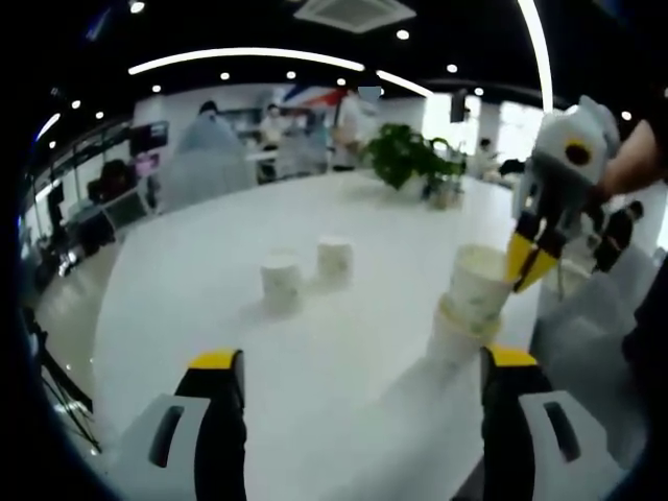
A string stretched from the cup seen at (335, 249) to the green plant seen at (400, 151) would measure 51.6 centimeters.
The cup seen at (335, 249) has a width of 5.6 centimeters.
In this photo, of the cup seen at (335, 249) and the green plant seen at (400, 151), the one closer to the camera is the cup.
